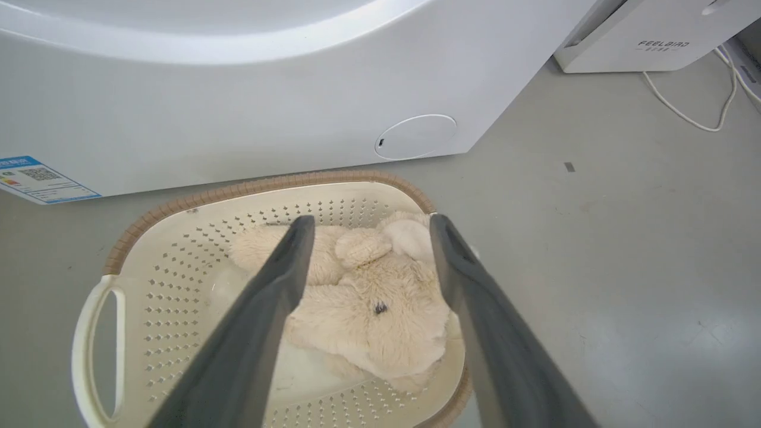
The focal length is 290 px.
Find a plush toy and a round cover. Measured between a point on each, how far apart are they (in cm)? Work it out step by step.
Plush toy: at (368, 290), depth ≈ 25.0 cm
Round cover: at (417, 135), depth ≈ 39.4 cm
Offset across the image ≈ 17.8 cm
Depth offset = 39.4 − 25.0 = 14.4 cm
Straight-line distance = √(offset across the image² + depth offset²) = √(17.8² + 14.4²) = 22.9 cm
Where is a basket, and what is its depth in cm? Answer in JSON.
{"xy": [172, 205], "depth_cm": 25.7}
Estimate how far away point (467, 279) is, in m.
0.077
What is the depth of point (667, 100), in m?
0.656
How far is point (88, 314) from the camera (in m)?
0.209
